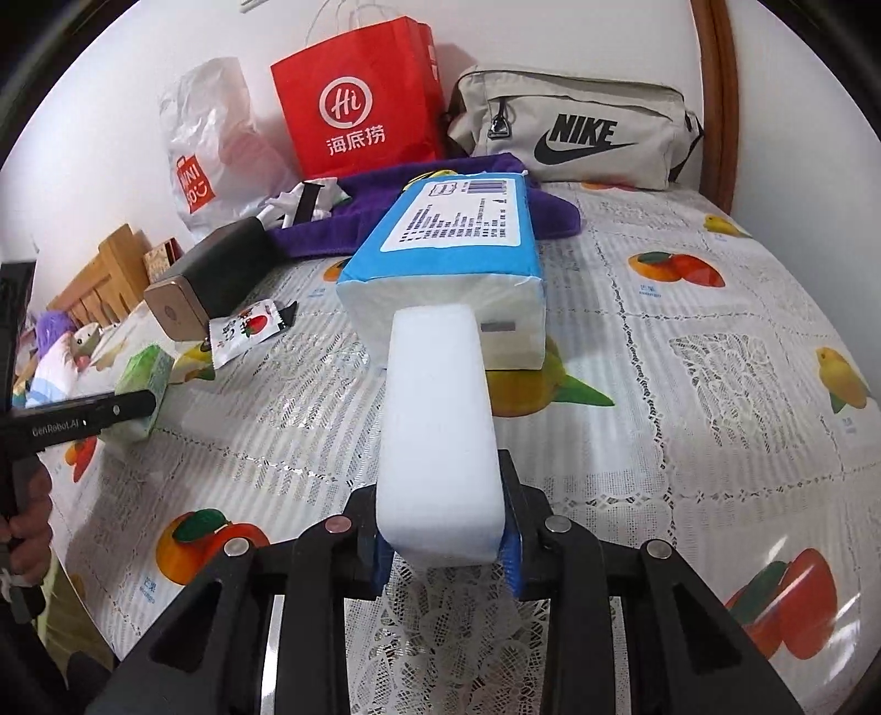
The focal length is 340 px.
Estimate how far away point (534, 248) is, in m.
0.137
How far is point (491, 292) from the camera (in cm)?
13.2
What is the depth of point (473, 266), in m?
0.130
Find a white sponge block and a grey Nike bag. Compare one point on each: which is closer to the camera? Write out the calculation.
White sponge block: pixel (439, 482), depth ≈ 8.2 cm
Grey Nike bag: pixel (570, 127), depth ≈ 33.0 cm
Depths: 8.2 < 33.0
Answer: white sponge block
